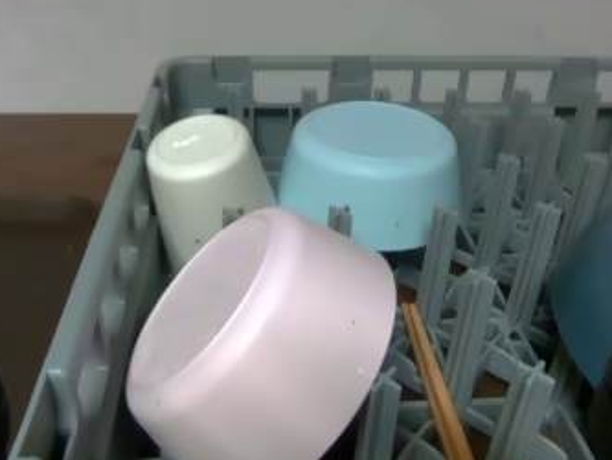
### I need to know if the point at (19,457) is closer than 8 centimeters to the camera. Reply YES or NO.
NO.

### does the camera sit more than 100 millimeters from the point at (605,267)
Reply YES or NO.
YES.

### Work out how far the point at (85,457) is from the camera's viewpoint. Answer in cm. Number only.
20.5

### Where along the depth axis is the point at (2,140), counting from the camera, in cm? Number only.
54.8

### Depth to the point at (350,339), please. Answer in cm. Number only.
20.4

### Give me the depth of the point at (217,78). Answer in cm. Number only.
46.1

